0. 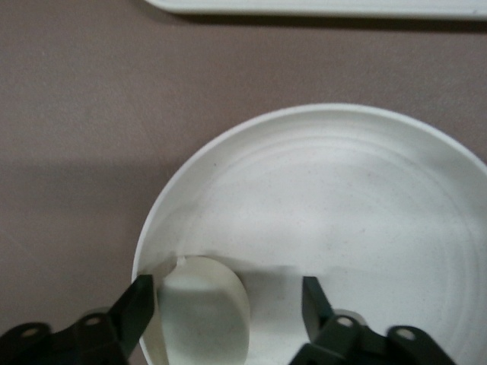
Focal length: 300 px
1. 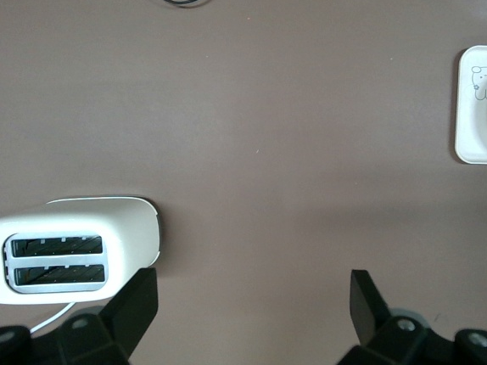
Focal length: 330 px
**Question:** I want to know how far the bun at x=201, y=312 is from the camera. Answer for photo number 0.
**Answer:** 14.1 centimeters

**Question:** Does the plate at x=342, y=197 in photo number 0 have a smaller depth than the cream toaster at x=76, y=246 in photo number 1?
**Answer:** yes

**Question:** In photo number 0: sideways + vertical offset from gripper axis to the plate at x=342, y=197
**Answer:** 6.2 centimeters right; 5.7 centimeters up

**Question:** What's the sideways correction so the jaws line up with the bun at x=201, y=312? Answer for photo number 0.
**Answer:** 1.1 centimeters left

